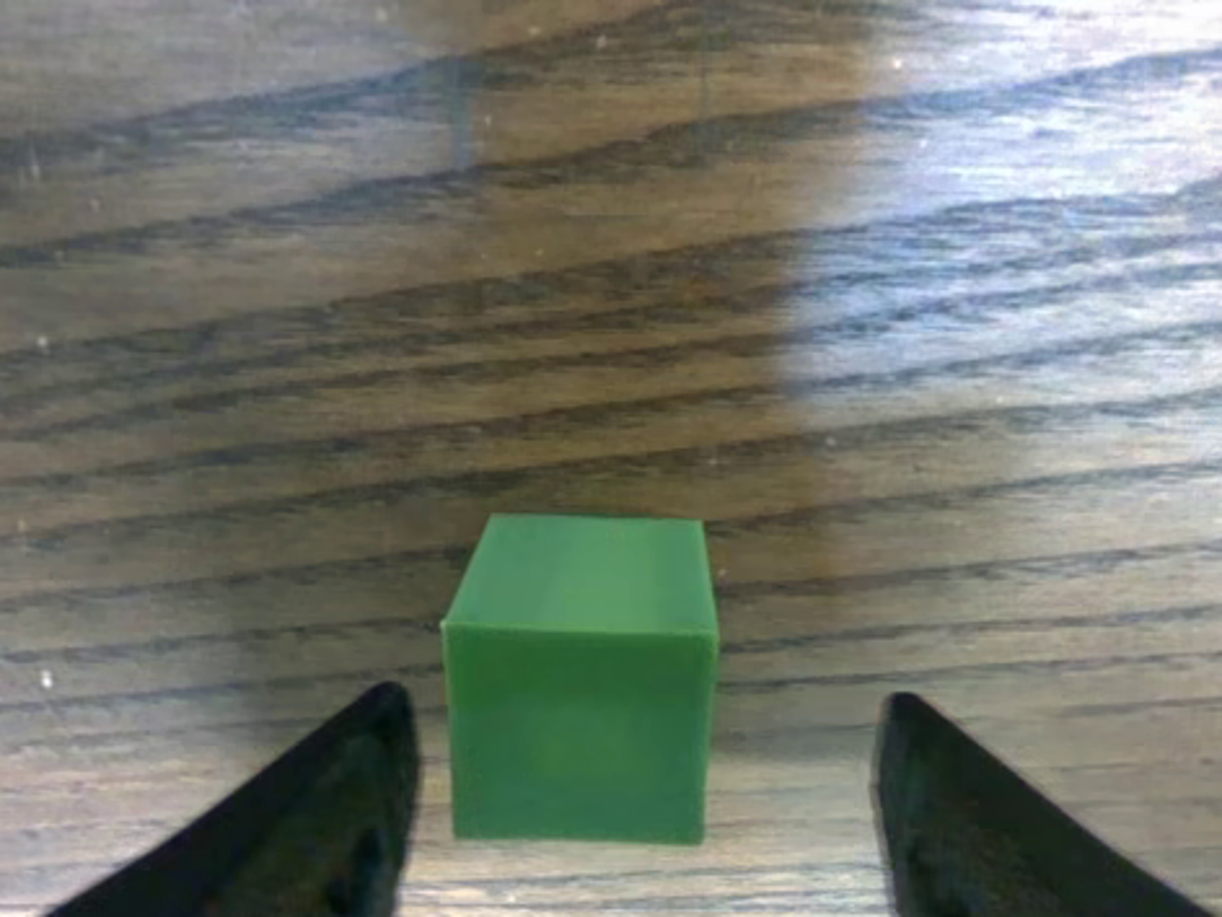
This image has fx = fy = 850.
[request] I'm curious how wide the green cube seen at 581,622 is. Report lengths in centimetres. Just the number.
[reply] 2.6
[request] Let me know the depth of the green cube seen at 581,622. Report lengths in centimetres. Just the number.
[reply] 8.0
